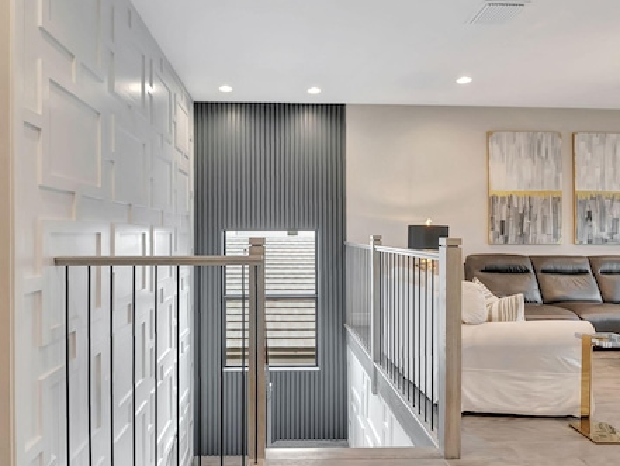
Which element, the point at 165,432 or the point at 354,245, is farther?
the point at 354,245

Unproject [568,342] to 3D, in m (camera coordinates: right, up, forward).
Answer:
(1.49, -0.63, 3.11)

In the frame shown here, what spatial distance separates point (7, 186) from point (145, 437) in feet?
7.23

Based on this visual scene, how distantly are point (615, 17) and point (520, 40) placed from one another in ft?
2.01

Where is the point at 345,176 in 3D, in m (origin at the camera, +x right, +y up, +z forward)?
(0.40, 0.66, 6.13)

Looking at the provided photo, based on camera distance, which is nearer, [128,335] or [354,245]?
[128,335]

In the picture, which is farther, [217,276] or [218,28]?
[217,276]

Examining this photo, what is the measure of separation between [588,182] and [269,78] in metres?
4.07

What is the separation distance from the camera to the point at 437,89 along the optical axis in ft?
17.8

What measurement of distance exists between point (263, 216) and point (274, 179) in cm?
44

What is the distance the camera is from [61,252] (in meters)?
2.20

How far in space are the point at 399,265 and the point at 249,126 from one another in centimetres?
298

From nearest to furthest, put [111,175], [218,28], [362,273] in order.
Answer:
1. [111,175]
2. [218,28]
3. [362,273]

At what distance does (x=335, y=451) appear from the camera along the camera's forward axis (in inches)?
103

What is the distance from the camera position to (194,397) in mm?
5487

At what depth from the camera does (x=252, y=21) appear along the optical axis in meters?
3.56

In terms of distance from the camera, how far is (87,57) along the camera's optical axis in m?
2.51

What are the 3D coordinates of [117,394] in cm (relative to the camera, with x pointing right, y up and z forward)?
(-113, -95, 301)

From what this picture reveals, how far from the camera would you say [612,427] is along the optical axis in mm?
3003

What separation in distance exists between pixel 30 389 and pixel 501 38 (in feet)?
12.5

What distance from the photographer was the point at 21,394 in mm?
1870

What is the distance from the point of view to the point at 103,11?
273 centimetres

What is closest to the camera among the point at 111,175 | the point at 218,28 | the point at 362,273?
the point at 111,175
